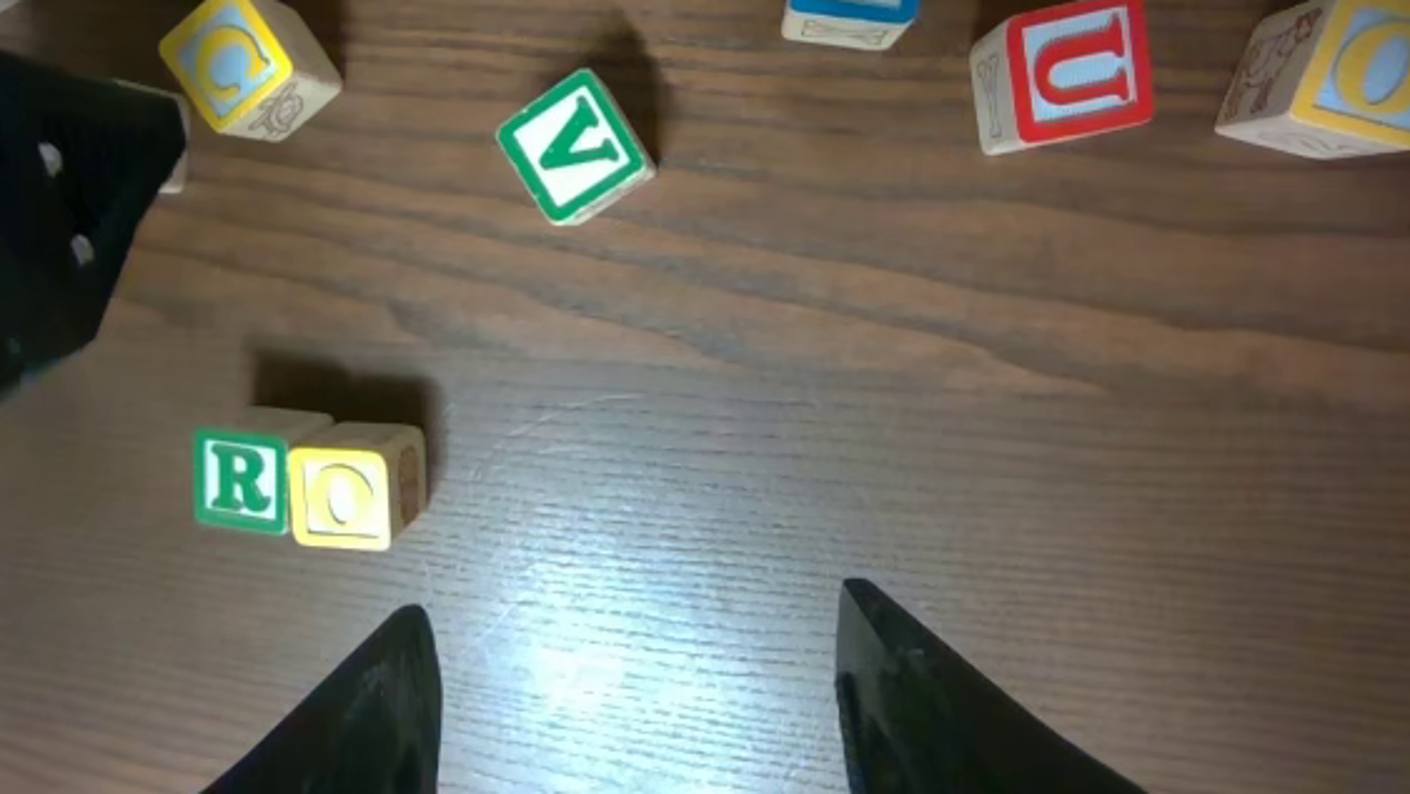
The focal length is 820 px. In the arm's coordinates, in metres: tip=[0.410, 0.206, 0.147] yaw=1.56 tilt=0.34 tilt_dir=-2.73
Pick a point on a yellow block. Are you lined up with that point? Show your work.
Yellow block: pixel (1376, 28)
Where the gripper would land: (689, 422)
Error right in the picture ~ 0.150 m
Error up in the picture ~ 0.100 m
Picture right, in the arm's axes = (cos(yaw), sin(yaw)) = (cos(1.56), sin(1.56)) = (0.011, 1.000)
Picture up, in the arm's axes = (-sin(yaw), cos(yaw)) = (-1.000, 0.011)
Move = error right * picture right + error up * picture up = 0.150 * (0.011, 1.000) + 0.100 * (-1.000, 0.011) = (-0.098, 0.151) m
Target = tip + move = (0.410, 0.206) + (-0.098, 0.151) = (0.312, 0.357) m
Distance to move = sqrt((-0.098)**2 + 0.151**2) = 0.180 m
Lined up (within 0.02 m)? 0.180 >= 0.02, so no
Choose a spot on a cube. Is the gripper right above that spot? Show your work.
Cube: pixel (1063, 78)
Where the gripper would land: (689, 422)
Error right in the picture ~ 0.087 m
Error up in the picture ~ 0.091 m
Picture right, in the arm's axes = (cos(yaw), sin(yaw)) = (cos(1.56), sin(1.56)) = (0.011, 1.000)
Picture up, in the arm's axes = (-sin(yaw), cos(yaw)) = (-1.000, 0.011)
Move = error right * picture right + error up * picture up = 0.087 * (0.011, 1.000) + 0.091 * (-1.000, 0.011) = (-0.090, 0.088) m
Target = tip + move = (0.410, 0.206) + (-0.090, 0.088) = (0.320, 0.294) m
Distance to move = sqrt((-0.090)**2 + 0.088**2) = 0.126 m
Lined up (within 0.02 m)? 0.126 >= 0.02, so no
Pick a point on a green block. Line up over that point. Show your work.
Green block: pixel (567, 141)
Where the gripper would land: (689, 422)
Error right in the picture ~ -0.031 m
Error up in the picture ~ 0.078 m
Picture right, in the arm's axes = (cos(yaw), sin(yaw)) = (cos(1.56), sin(1.56)) = (0.011, 1.000)
Picture up, in the arm's axes = (-sin(yaw), cos(yaw)) = (-1.000, 0.011)
Move = error right * picture right + error up * picture up = -0.031 * (0.011, 1.000) + 0.078 * (-1.000, 0.011) = (-0.078, -0.030) m
Target = tip + move = (0.410, 0.206) + (-0.078, -0.030) = (0.332, 0.176) m
Distance to move = sqrt((-0.078)**2 + (-0.030)**2) = 0.084 m
Lined up before moving (within 0.02 m)? 0.084 >= 0.02, so no
